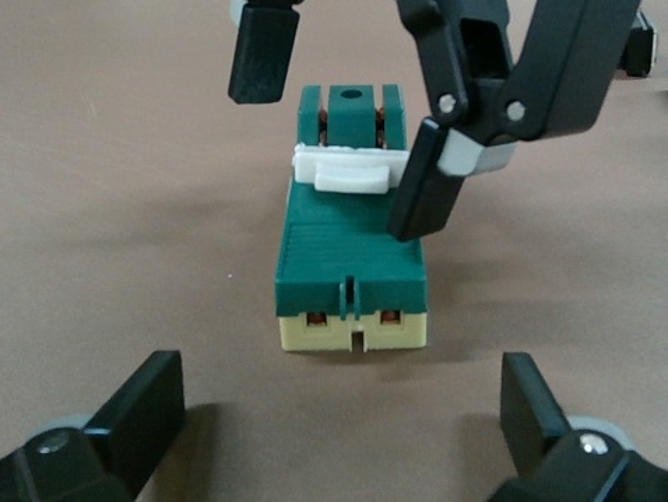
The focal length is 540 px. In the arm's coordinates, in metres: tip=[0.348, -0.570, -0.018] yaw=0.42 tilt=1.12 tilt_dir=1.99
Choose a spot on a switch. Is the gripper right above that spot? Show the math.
Switch: at (352, 260)
Spot straight below the gripper: (343, 385)
Error right in the picture ≈ 0.003 m
Error up in the picture ≈ 0.013 m
Picture right, in the arm's axes = (cos(yaw), sin(yaw)) = (cos(0.42), sin(0.42)) = (0.913, 0.408)
Picture up, in the arm's axes = (-sin(yaw), cos(yaw)) = (-0.408, 0.913)
Move = error right × picture right + error up × picture up = 0.003 × (0.913, 0.408) + 0.013 × (-0.408, 0.913) = (-0.003, 0.013) m
New position = tip + move = (0.348, -0.570) + (-0.003, 0.013) = (0.345, -0.557) m
Distance to move = √((-0.003)² + 0.013²) = 0.013 m
Lined up (within 0.02 m)? 0.013 < 0.02, so yes
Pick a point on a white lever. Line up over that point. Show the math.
White lever: at (347, 169)
Spot straight below the gripper: (343, 385)
Error right in the picture ≈ 0.001 m
Error up in the picture ≈ 0.039 m
Picture right, in the arm's axes = (cos(yaw), sin(yaw)) = (cos(0.42), sin(0.42)) = (0.913, 0.408)
Picture up, in the arm's axes = (-sin(yaw), cos(yaw)) = (-0.408, 0.913)
Move = error right × picture right + error up × picture up = 0.001 × (0.913, 0.408) + 0.039 × (-0.408, 0.913) = (-0.015, 0.036) m
New position = tip + move = (0.348, -0.570) + (-0.015, 0.036) = (0.333, -0.534) m
Distance to move = √((-0.015)² + 0.036²) = 0.039 m
Lined up to begin with (within 0.02 m)? 0.039 ≥ 0.02, so no
